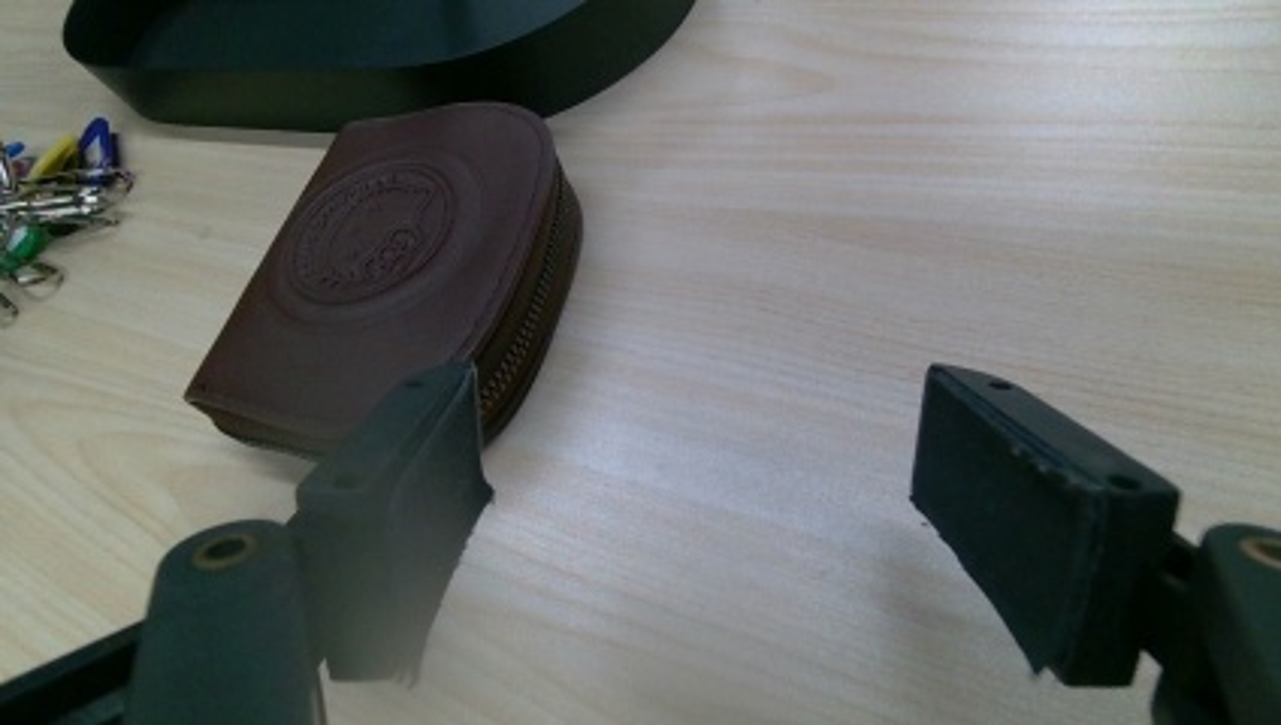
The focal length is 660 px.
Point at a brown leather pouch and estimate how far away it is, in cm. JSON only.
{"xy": [415, 273], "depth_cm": 16.1}
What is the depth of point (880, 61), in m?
0.194
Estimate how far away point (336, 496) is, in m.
0.064
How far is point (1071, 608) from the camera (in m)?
0.068
